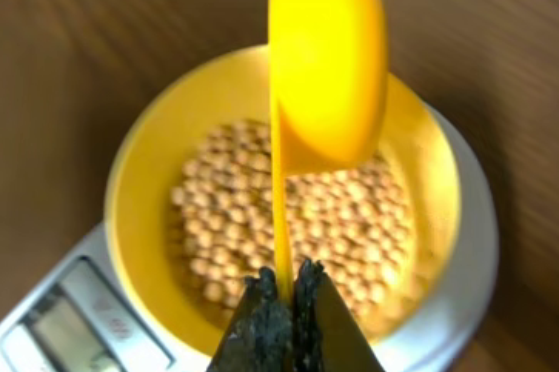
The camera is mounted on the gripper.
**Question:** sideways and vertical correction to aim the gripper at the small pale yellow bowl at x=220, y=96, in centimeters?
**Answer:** 2.3 to the left / 0.3 up

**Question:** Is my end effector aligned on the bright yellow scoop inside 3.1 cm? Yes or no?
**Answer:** no

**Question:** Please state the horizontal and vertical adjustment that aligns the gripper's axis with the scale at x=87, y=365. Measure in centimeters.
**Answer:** 8.1 to the left / 10.5 down

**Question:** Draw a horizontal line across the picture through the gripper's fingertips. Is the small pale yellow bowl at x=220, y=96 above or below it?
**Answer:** above

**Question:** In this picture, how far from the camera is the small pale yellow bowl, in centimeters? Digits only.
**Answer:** 20.3

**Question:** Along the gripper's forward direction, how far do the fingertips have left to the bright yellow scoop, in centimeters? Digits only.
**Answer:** 4.3

